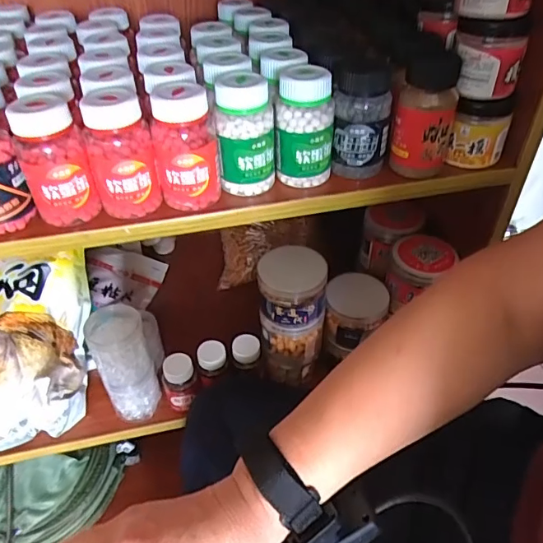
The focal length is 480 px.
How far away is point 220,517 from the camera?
0.276 metres

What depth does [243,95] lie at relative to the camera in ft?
1.301

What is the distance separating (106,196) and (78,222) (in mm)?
35

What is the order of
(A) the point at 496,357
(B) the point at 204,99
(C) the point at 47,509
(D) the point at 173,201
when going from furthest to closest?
(C) the point at 47,509 → (D) the point at 173,201 → (B) the point at 204,99 → (A) the point at 496,357

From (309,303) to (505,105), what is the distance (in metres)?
0.281

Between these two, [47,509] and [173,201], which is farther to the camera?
[47,509]

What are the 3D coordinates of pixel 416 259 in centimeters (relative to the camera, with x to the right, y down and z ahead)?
(18.0, -1.5, 59.1)

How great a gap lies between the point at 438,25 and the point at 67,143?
36.9 cm

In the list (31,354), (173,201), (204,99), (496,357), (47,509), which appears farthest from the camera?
(47,509)

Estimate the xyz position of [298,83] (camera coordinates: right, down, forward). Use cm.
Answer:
(2.2, -15.8, 40.0)

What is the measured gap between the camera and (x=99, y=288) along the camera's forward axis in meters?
0.764

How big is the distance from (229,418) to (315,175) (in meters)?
0.301

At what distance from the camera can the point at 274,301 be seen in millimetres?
552

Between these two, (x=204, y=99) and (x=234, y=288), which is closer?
(x=204, y=99)

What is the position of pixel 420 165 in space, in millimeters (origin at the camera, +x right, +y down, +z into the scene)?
(143, -101, 456)

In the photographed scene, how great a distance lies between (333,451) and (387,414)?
41 mm

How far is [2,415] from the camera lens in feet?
1.836

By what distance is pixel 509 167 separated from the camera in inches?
18.70

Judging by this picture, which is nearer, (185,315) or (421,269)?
(421,269)

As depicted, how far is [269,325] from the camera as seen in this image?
589mm

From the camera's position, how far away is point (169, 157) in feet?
1.313

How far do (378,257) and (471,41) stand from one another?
0.997 ft

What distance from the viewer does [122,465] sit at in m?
0.867
